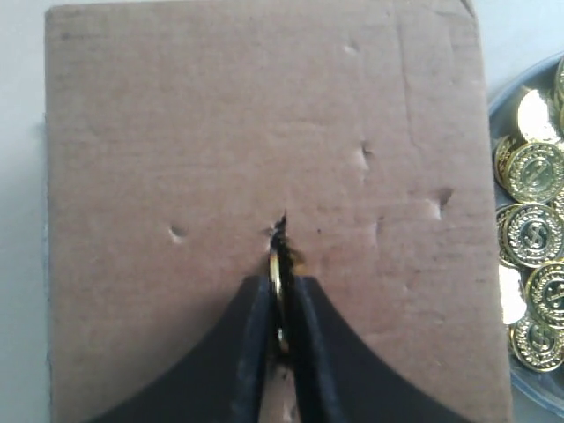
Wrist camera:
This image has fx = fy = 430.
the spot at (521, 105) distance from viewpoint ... 9.1 inches
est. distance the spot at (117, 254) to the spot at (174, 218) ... 0.8 inches
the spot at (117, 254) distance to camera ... 5.0 inches
